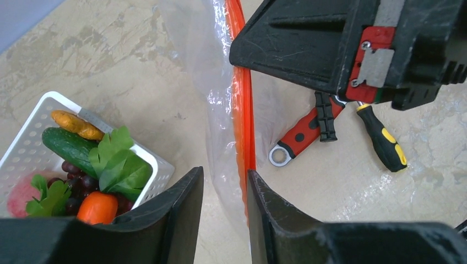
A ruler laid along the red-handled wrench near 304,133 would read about 3.5 inches.
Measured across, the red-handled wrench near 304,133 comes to 1.4 inches.
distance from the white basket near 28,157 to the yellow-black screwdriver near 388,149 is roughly 20.5 inches
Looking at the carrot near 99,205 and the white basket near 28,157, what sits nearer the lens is the carrot.
